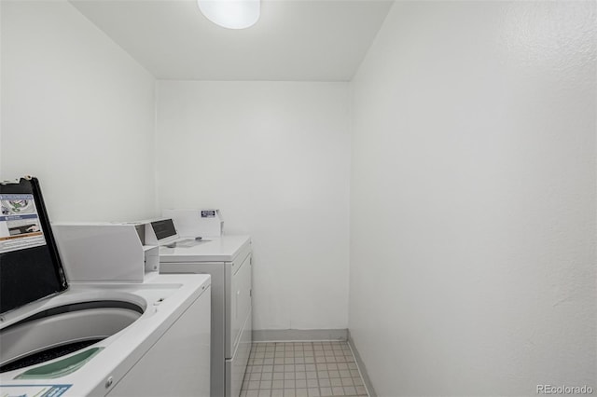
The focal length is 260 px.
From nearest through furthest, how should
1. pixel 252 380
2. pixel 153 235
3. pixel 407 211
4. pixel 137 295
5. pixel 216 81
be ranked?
pixel 137 295 < pixel 407 211 < pixel 153 235 < pixel 252 380 < pixel 216 81

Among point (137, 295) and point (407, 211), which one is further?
point (407, 211)

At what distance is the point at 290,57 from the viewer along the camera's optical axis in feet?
6.77

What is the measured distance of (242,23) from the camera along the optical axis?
1491 mm

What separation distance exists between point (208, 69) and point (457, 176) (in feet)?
7.23

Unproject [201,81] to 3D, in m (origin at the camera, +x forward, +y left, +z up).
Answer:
(2.48, 0.93, 1.13)

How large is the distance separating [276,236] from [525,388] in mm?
2026

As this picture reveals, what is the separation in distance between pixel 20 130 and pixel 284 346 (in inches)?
94.2

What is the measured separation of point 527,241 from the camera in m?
0.62

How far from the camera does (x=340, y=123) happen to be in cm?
252

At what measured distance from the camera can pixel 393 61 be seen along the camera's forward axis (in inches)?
57.9

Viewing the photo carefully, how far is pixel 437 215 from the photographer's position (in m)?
1.01

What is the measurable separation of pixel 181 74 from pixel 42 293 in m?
2.02

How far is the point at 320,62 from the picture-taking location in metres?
2.14

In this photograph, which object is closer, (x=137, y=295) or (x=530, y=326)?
(x=530, y=326)

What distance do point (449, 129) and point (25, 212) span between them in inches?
68.8

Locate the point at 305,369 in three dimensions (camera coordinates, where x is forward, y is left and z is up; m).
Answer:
(2.06, -0.06, -1.38)

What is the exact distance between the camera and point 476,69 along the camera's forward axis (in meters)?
0.80

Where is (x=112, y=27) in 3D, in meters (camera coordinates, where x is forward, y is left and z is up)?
(1.70, 1.24, 1.14)

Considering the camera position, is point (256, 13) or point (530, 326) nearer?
point (530, 326)

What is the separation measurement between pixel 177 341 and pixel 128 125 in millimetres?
1810

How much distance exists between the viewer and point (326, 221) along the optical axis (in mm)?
2512

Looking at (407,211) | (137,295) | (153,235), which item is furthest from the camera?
(153,235)
